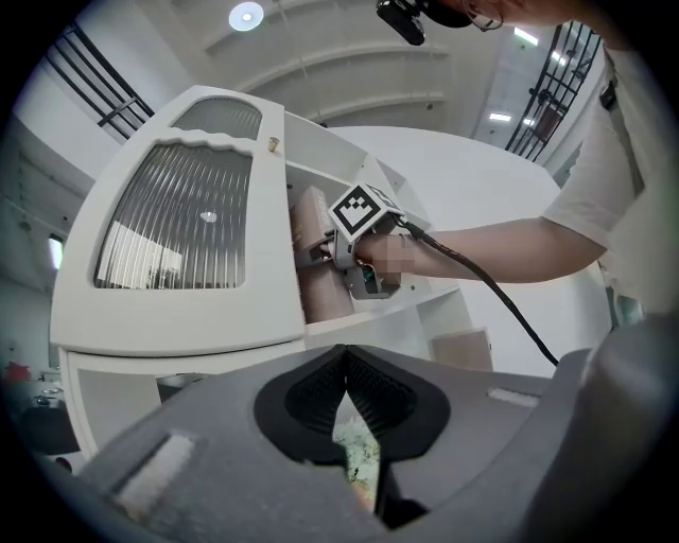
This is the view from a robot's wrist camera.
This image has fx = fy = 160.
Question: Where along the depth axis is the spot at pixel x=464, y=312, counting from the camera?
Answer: 58.1 cm

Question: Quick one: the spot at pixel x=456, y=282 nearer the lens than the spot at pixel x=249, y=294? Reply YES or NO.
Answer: NO

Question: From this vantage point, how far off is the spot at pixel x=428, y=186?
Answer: 95.8 cm

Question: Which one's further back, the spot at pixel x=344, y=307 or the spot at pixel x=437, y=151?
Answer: The spot at pixel x=437, y=151

